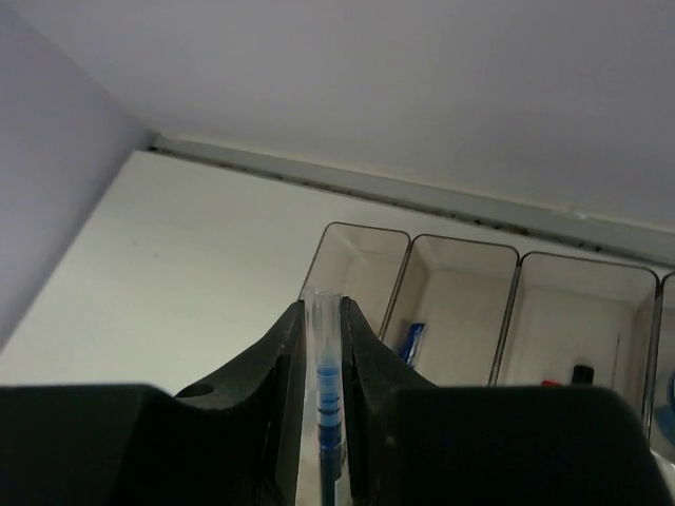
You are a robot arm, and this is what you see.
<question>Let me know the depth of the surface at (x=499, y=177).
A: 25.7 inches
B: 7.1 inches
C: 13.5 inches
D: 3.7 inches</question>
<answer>C</answer>
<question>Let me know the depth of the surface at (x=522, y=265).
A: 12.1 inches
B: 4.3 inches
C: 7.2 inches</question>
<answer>A</answer>
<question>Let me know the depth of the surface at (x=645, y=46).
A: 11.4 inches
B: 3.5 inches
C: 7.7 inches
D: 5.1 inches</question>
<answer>C</answer>
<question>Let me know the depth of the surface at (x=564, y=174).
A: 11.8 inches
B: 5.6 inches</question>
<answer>A</answer>
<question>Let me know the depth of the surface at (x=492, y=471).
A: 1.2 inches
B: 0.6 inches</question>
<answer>A</answer>
